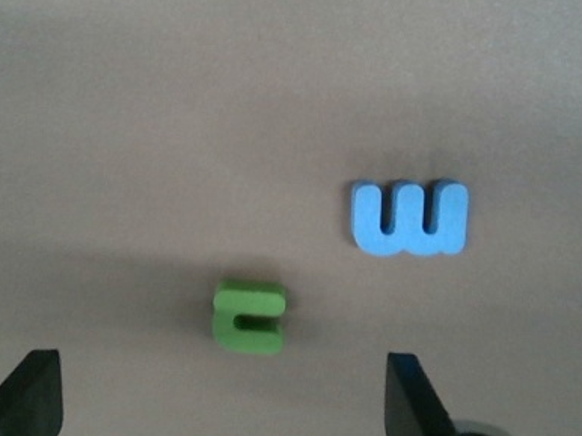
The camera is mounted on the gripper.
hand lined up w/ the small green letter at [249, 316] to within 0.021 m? Yes.
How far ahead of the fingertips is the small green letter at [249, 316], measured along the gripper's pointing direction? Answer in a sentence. Along the gripper's pointing direction, the small green letter at [249, 316] lies ahead of the fingertips by 4.0 cm.
